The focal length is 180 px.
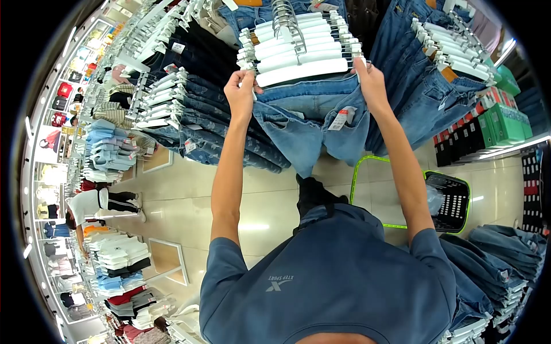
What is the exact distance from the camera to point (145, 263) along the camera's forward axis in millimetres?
1281

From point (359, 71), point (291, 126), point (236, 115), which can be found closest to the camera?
point (359, 71)

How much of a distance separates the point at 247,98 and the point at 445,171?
5.989 feet

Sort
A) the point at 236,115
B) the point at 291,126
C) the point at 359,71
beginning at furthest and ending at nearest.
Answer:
the point at 291,126, the point at 236,115, the point at 359,71

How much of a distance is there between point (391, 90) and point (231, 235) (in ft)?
2.615

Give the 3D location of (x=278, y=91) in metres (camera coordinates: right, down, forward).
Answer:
(-0.015, -0.221, 0.377)

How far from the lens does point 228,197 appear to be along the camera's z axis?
1.249ft

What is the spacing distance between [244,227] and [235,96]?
4.996 feet

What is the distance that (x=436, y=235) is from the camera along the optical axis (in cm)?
22.6

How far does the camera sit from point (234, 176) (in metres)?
0.386

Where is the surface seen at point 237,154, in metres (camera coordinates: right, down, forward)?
(-0.107, -0.067, 0.383)

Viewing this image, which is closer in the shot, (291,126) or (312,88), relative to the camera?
(312,88)

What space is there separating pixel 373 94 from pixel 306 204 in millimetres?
560

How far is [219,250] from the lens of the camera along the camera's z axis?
0.287 metres

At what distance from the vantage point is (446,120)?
529 mm

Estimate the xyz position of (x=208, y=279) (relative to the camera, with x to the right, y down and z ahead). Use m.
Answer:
(-0.127, 0.158, 0.242)

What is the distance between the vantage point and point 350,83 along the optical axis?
1.035 ft

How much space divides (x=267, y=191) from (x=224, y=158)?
126.9 centimetres

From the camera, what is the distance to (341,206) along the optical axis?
1.977ft

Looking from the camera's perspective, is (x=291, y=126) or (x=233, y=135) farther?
(x=291, y=126)

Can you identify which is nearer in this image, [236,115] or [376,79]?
[376,79]

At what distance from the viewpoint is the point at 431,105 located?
1.391ft

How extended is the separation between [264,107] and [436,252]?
0.486 metres
